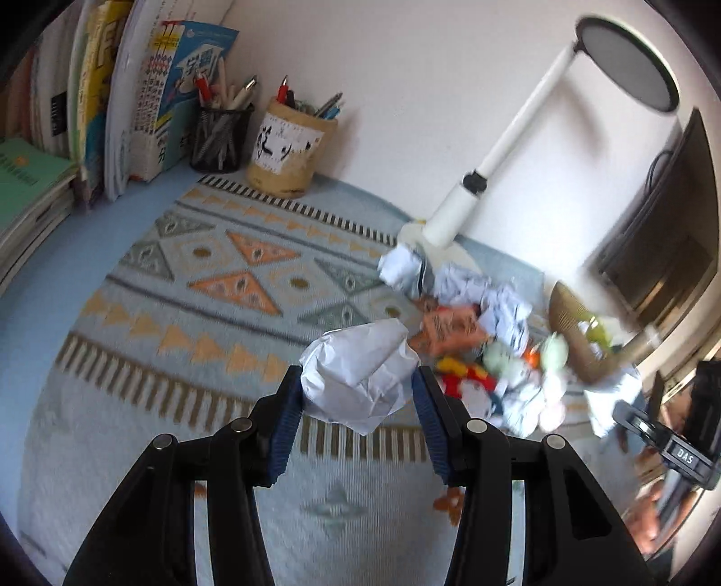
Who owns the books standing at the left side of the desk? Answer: I can't tell from the photo who owns them.
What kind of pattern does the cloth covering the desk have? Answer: Geometric diamonds, triangles and striped bands
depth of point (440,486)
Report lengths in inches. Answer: 6.9 in
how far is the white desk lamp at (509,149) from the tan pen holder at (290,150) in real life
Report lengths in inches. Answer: 11.5 in
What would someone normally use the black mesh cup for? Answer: Holding pens and pencils
